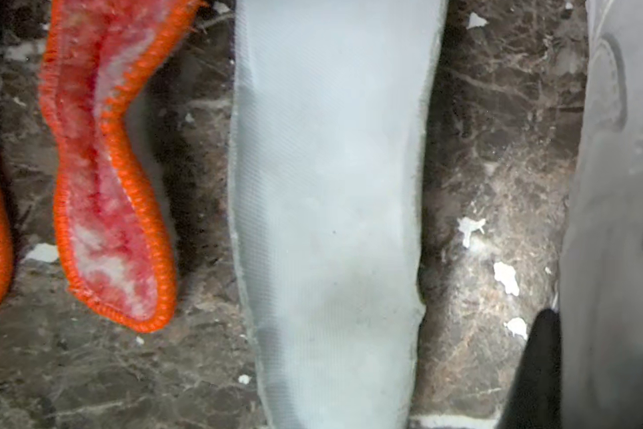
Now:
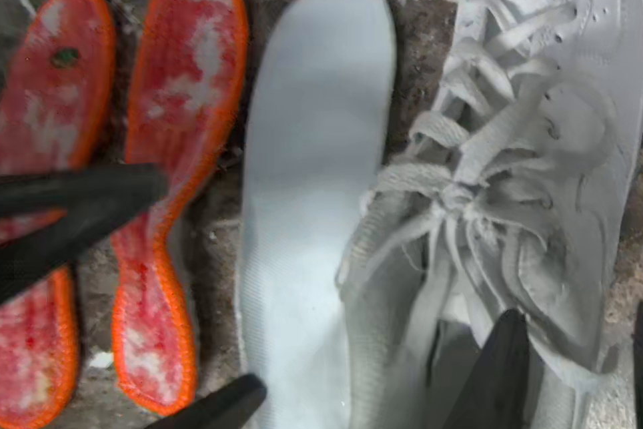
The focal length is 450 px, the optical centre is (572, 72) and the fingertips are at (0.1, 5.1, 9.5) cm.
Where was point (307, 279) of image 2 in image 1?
[327, 195]
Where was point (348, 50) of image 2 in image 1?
out of view
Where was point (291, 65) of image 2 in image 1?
out of view
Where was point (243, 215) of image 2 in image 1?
[236, 98]
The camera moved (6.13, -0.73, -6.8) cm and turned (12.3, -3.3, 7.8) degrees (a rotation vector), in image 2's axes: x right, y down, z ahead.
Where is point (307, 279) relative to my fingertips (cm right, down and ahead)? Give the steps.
In image 1: (327, 195)
Lens distortion: small
Without the rotation = (327, 195) rotated by (-12.3, 3.3, -7.8) degrees = (365, 335)
Shift in x = 365 - 307 = 58 px
Pixels from centre = 365 - 572 = -207 px
Depth = (focal length * move right - pixels from centre * move ahead) / shift = (450 * 6.13 - (-207) * (-6.8)) / 58 = (2758.5 - 1407.6) / 58 = 1350.9 / 58 = 23.3 cm
Right of the camera ≈ -13.7 cm
Down from the camera ≈ 10.0 cm
From the fingertips = (right, down, depth) - fingertips = (-13.7, 10.0, 23.3) - (0.1, 5.1, 9.5) = (-13.8, 4.9, 13.8) cm
Between the fingers? no
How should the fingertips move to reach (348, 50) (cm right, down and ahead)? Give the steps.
In image 1: out of view, so can't triangulate
Estimated depth ≈ 25.5 cm
Right of the camera = (x - centre x) * depth / focal length = (348 - 572) * 25.5 / 450 = -12.7 cm
Down from the camera = (y - centre y) * depth / focal length = (50 - 72) * 25.5 / 450 = -1.2 cm
From the fingertips = (right, down, depth) - fingertips = (-12.7, -1.2, 25.5) - (0.1, 5.1, 9.5) = (-12.8, -6.3, 16.0) cm
Between the fingers? no
